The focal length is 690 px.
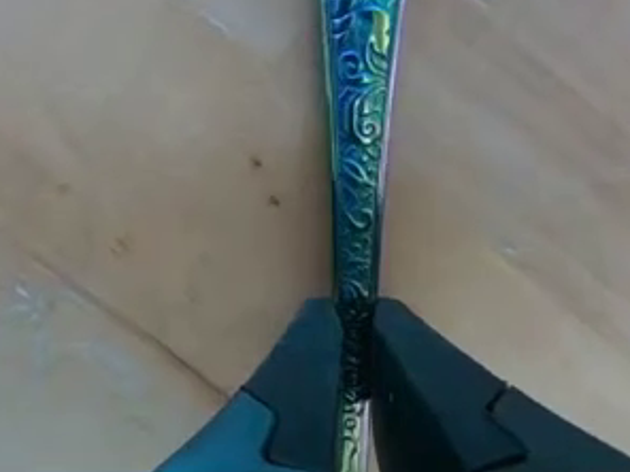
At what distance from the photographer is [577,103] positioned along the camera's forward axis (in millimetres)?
101

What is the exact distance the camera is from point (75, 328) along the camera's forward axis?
0.102 m

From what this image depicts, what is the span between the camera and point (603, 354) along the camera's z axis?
11.2cm

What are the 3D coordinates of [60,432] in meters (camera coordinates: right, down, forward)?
(-0.039, 0.030, 0.106)

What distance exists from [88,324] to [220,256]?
2.2cm

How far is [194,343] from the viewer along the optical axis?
0.105 metres

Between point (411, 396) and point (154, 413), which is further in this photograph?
point (154, 413)

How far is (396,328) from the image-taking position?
9.3cm

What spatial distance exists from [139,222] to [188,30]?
0.028 m

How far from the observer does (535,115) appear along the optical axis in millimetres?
101

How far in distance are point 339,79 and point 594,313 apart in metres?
0.055

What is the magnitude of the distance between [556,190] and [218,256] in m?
0.051

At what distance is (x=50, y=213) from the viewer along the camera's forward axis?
9.8 centimetres

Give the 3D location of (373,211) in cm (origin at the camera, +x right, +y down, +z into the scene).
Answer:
(0.8, -0.4, 9.8)

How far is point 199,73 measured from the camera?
9.5 cm

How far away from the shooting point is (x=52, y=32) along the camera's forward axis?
0.092 metres

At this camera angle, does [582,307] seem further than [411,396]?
Yes

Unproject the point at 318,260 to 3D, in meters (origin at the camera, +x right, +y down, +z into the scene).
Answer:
(0.000, 0.004, 0.103)

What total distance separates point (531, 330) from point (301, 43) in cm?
5.7

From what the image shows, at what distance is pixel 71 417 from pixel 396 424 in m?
0.052
